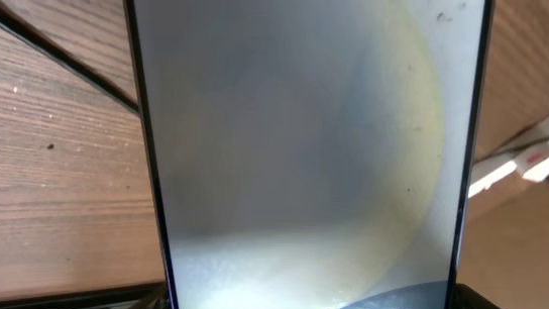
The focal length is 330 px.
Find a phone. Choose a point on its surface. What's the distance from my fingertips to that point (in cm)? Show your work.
Where the fingertips would meet: pixel (313, 298), depth ≈ 9.5 cm
Phone: pixel (310, 95), depth ≈ 6.2 cm
Forward = object depth - fingertip depth = 6.2 - 9.5 = -3.3 cm
Right of the fingertips ≈ 0.0 cm
Down from the fingertips ≈ -5.0 cm
Straight-line distance = √(forward² + right² + down²) = √((-3.3)² + 0.0² + (-5.0)²) = 6.0 cm
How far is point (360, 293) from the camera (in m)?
0.08
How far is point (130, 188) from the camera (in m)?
0.24
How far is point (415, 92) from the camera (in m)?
0.06
